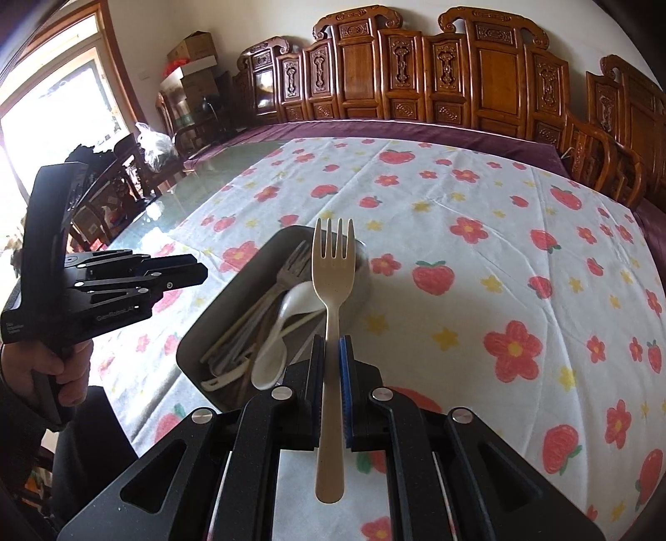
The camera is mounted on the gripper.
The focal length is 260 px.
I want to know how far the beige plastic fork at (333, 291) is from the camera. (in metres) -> Around 0.145m
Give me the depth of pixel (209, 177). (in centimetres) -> Around 69.0cm
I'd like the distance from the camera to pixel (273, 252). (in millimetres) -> Around 304mm
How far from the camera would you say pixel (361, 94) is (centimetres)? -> Around 107.7cm
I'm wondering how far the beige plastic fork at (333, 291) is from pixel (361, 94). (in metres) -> Around 1.360m
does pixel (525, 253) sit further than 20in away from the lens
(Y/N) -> N
